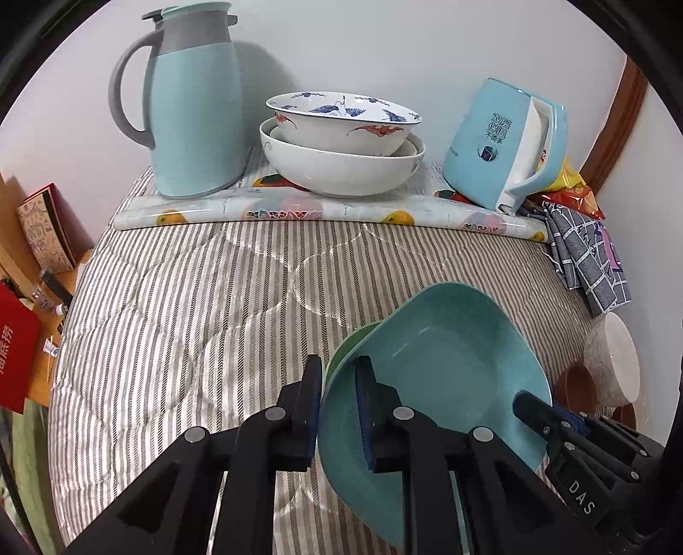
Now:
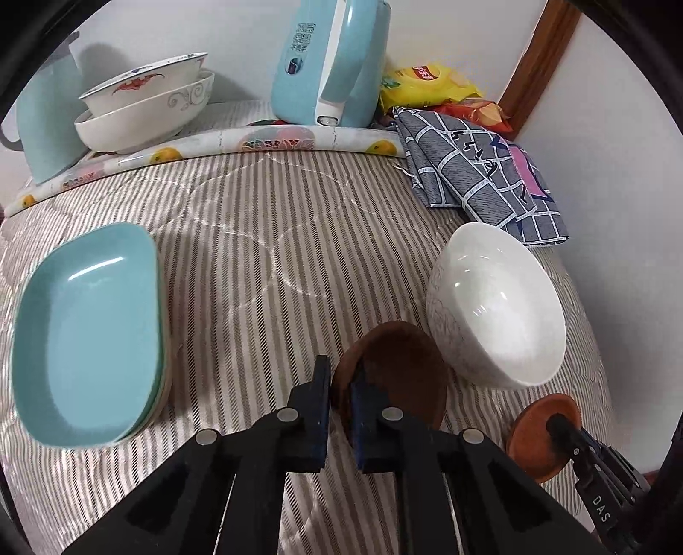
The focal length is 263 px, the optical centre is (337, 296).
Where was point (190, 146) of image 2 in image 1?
[424, 215]
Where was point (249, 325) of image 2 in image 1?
hidden
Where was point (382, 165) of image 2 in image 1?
[536, 250]
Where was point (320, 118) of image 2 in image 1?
[502, 206]
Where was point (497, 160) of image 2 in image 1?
[596, 245]
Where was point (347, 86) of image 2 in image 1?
[534, 191]
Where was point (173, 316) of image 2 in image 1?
hidden
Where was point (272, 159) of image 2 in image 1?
[479, 241]
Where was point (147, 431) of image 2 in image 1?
hidden
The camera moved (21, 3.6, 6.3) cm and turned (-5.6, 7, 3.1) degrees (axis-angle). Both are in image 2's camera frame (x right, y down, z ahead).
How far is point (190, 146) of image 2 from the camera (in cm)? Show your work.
In image 1: (424, 215)
Lens distortion: too large to triangulate
Depth by eye ≈ 20.8 cm
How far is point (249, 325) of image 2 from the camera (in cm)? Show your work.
In image 1: hidden, so can't triangulate
Depth by eye ≈ 15.9 cm
